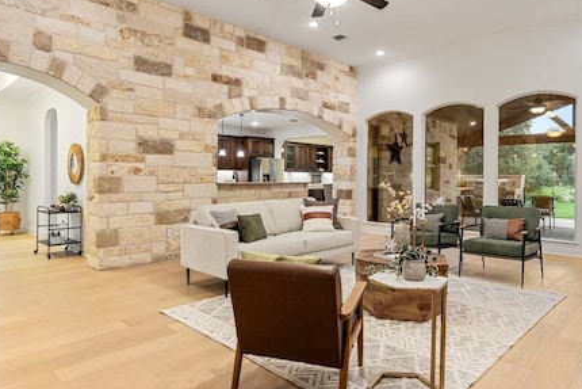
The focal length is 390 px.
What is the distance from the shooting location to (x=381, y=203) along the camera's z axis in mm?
8682

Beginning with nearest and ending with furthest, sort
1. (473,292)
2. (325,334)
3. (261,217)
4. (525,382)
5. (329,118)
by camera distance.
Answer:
(325,334)
(525,382)
(473,292)
(261,217)
(329,118)

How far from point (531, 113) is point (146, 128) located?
20.1ft

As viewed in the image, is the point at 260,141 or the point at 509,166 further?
the point at 260,141

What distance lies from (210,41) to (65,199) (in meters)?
3.42

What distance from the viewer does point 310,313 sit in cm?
194

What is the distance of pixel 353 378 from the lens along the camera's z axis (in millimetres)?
2419

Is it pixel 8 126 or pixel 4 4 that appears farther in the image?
pixel 8 126

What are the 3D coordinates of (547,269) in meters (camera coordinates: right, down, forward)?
(3.43, 0.99, 5.07)

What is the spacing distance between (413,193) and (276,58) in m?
3.73

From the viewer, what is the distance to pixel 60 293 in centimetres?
423

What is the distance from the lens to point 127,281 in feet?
15.2

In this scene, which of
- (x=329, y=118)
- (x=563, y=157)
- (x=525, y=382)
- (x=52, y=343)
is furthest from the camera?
(x=329, y=118)

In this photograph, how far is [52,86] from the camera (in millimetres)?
4940

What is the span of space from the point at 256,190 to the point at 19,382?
4.91 m

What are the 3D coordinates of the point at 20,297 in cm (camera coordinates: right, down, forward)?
(-273, 103, 412)

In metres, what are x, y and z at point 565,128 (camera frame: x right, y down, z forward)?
(4.40, -1.07, 6.00)

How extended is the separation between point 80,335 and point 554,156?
686 cm

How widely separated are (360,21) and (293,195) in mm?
3521

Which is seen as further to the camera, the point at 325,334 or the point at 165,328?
the point at 165,328

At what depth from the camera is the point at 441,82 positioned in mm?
7238

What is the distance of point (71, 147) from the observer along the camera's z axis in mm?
6710

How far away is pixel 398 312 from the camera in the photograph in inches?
128
